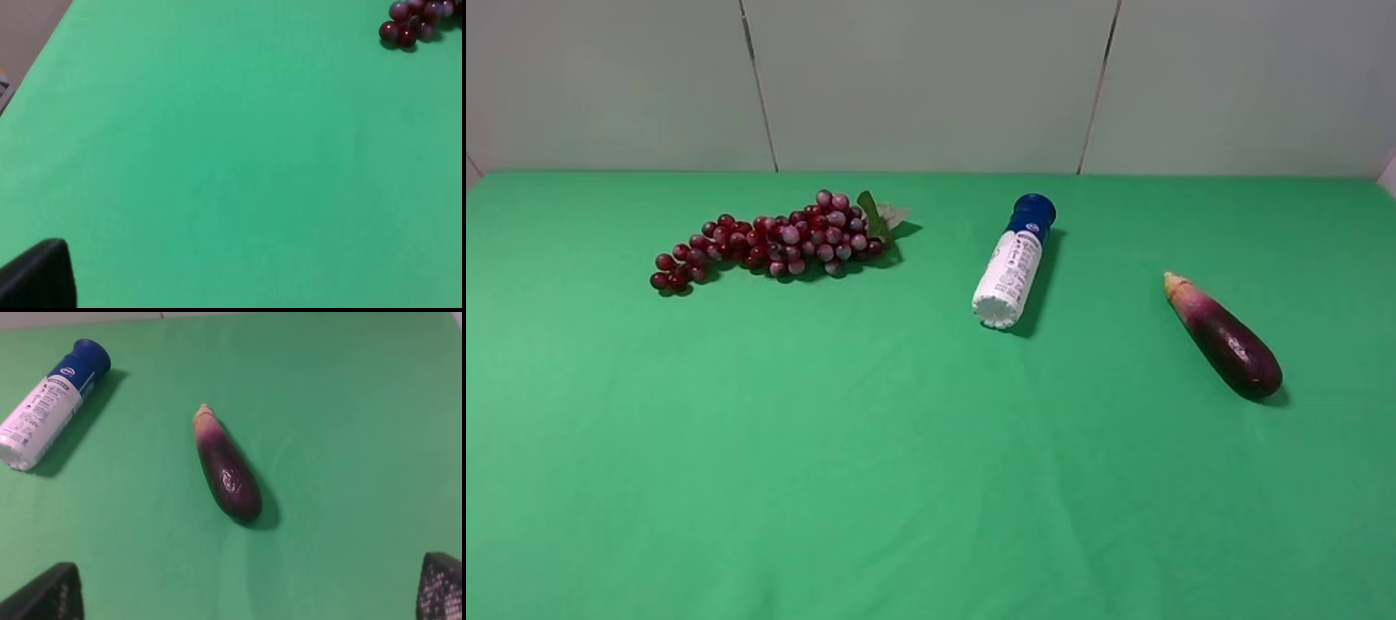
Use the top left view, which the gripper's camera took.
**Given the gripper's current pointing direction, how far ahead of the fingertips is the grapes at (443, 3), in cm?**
36.7

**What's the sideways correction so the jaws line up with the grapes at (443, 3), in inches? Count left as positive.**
-6.9

